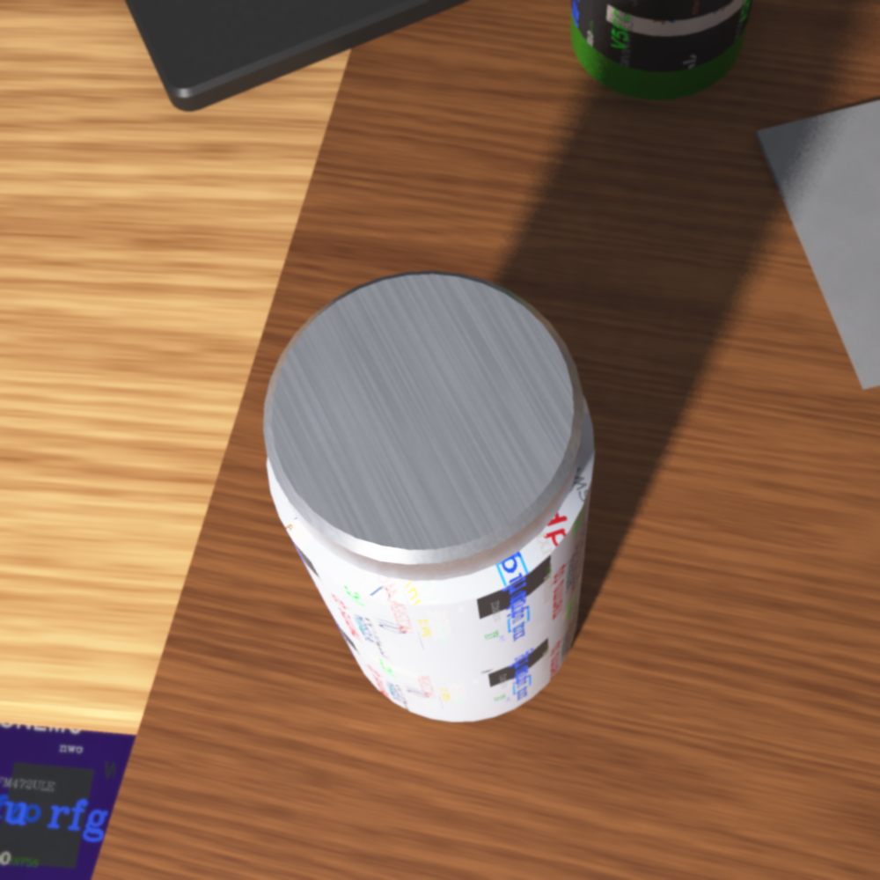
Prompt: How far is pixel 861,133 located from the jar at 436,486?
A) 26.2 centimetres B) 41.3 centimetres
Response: A

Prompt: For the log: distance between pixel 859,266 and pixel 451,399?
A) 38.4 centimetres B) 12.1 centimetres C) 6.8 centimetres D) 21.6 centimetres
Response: D

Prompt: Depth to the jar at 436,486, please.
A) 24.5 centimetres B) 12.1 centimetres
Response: A

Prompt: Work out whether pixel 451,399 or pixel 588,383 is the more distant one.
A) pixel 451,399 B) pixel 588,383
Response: B

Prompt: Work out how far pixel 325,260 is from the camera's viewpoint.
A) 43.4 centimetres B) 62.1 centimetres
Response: A

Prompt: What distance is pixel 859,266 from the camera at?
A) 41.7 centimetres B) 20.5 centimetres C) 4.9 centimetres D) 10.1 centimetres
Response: A

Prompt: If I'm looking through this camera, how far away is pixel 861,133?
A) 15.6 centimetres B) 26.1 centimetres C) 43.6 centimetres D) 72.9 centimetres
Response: C

